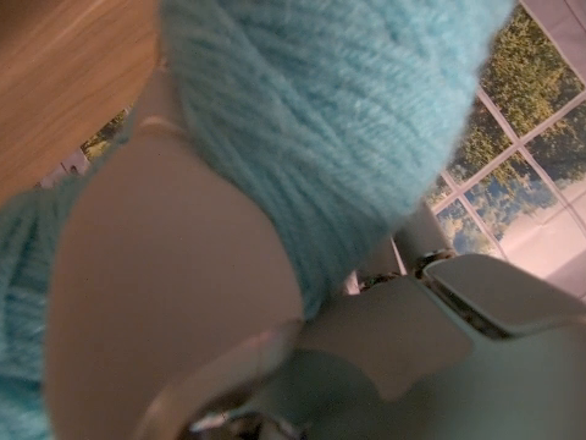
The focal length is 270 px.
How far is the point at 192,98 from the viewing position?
0.074 meters

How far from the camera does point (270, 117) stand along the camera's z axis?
0.223 ft

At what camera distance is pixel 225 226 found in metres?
0.063

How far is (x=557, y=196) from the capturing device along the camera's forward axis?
472 millimetres

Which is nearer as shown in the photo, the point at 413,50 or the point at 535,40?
the point at 413,50

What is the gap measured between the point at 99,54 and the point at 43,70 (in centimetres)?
7.3

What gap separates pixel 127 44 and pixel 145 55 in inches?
1.41

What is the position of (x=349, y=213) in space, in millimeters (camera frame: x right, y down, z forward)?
(16, -2, 77)

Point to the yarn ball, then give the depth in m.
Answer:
(338, 111), 0.070 m

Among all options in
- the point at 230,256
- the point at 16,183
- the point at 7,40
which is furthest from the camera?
the point at 16,183

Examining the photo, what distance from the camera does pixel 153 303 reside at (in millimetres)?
54

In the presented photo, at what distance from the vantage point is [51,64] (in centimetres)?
35.8

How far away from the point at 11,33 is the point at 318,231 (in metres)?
0.447

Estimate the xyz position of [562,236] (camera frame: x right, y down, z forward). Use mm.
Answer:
(448, 26, 469)

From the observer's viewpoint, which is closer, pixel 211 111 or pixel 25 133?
pixel 211 111

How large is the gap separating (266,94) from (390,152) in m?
0.036

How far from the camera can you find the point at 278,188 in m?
0.069

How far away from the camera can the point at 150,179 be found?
0.213 ft
